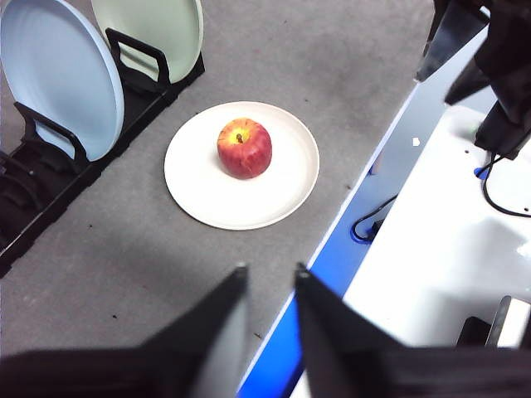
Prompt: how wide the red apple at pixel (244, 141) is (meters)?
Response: About 0.068 m, judging by the image.

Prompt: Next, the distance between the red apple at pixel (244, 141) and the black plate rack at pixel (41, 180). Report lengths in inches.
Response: Best guess: 9.7 in.

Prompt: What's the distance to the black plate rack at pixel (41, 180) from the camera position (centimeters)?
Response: The black plate rack at pixel (41, 180) sits about 45.5 cm away.

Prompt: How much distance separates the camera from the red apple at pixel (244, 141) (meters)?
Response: 0.459 m.

